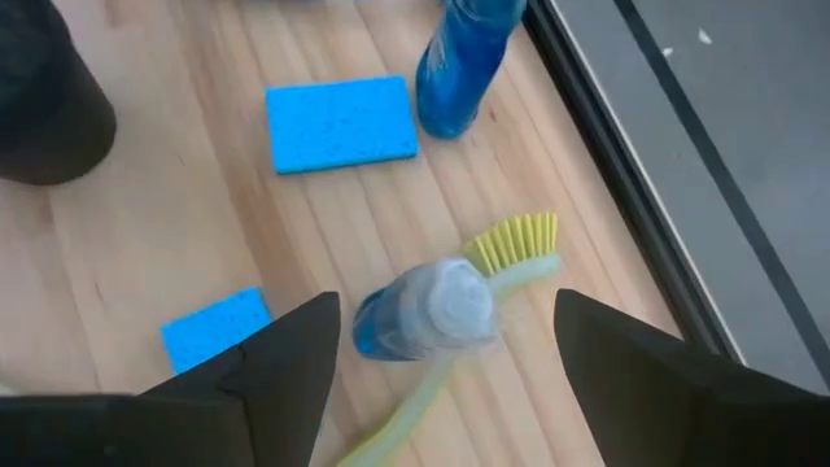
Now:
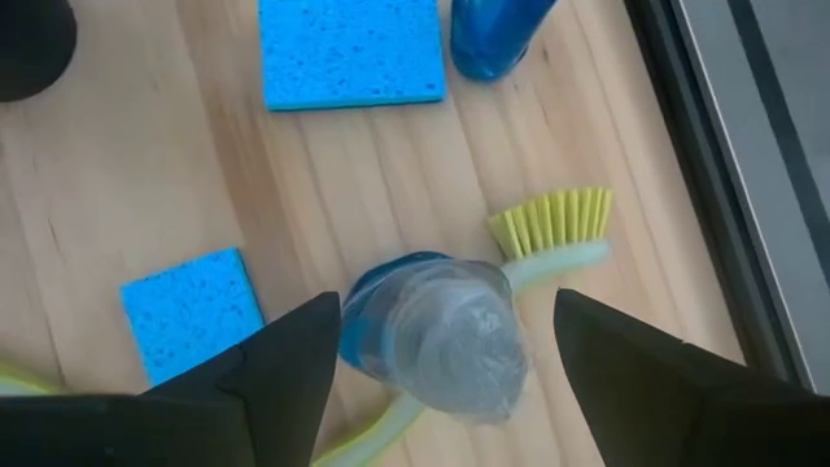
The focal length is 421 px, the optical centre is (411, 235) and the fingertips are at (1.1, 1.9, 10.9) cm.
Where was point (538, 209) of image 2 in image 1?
[502, 233]
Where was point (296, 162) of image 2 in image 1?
[302, 214]
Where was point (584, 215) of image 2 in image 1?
[538, 235]
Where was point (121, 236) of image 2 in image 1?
[157, 286]
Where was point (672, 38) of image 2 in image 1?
[589, 102]
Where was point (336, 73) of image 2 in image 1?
[330, 140]
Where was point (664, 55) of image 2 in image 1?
[585, 113]
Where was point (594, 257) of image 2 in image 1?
[550, 267]
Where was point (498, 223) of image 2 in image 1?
[471, 248]
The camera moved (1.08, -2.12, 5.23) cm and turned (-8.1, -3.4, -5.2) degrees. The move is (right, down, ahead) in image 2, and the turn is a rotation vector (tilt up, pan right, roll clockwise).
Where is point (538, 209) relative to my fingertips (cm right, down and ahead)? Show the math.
In image 1: (502, 233)
Lens distortion: small
Corrected for the turn = (502, 233) rotated by (8.1, 3.4, 5.2) degrees = (532, 182)
Disparity in y = 182 − 209 = -27 px
Pixels from centre = 182 − 235 = -53 px
Depth = (focal length × move down − pixels from centre × move ahead) ÷ disparity = (421 × (-2.12) − (-53) × 5.23) ÷ (-27) = (-892.52 − (-277.19)) ÷ (-27) = -615.33 ÷ (-27) = 22.8 cm
Right of the camera = (x − centre x) × depth ÷ focal length = (538 − 411) × 22.8 ÷ 421 = 6.9 cm
Down from the camera = (y − centre y) × depth ÷ focal length = (209 − 235) × 22.8 ÷ 421 = -1.4 cm
From the fingertips = (right, down, depth) − fingertips = (6.9, -1.4, 22.8) − (1.1, 1.9, 10.9) = (5.8, -3.3, 11.9) cm
If I closed now, would that point be between the fingertips? no
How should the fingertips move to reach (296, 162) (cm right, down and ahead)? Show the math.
In image 1: (302, 214)
Lens distortion: small
Corrected for the turn = (302, 214) rotated by (8.1, 3.4, 5.2) degrees = (332, 145)
Disparity in x = 332 − 296 = 36 px
Pixels from centre = 332 − 411 = -79 px
Depth = (focal length × move right − pixels from centre × move ahead) ÷ disparity = (421 × 1.08 − (-79) × 5.23) ÷ 36 = (454.68 − (-413.17)) ÷ 36 = 867.85 ÷ 36 = 24.1 cm
Right of the camera = (x − centre x) × depth ÷ focal length = (296 − 411) × 24.1 ÷ 421 = -6.6 cm
Down from the camera = (y − centre y) × depth ÷ focal length = (162 − 235) × 24.1 ÷ 421 = -4.2 cm
From the fingertips = (right, down, depth) − fingertips = (-6.6, -4.2, 24.1) − (1.1, 1.9, 10.9) = (-7.7, -6.1, 13.2) cm
If I closed now, would that point be between the fingertips? no
